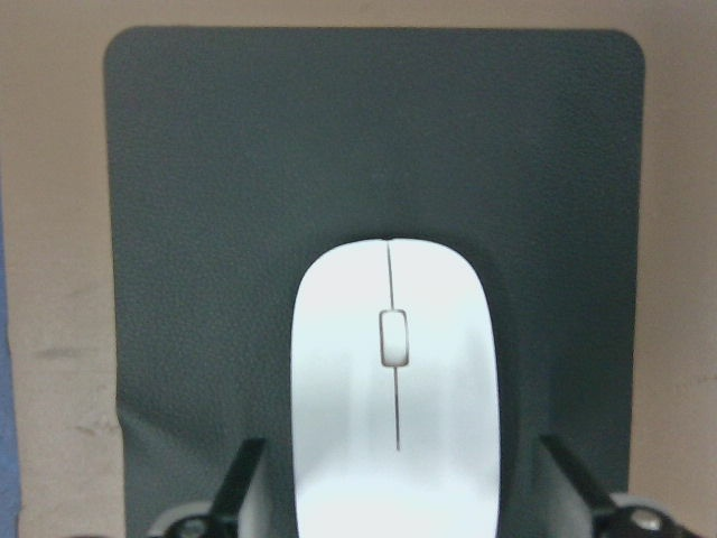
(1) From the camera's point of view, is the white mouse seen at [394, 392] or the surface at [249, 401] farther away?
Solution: surface at [249, 401]
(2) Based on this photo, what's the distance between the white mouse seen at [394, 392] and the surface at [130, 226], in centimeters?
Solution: 9.4
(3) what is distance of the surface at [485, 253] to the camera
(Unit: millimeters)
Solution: 165
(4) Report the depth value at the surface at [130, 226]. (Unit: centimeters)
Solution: 16.0
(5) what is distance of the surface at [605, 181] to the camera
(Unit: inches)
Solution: 6.4
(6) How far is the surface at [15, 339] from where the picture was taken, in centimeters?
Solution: 16.2
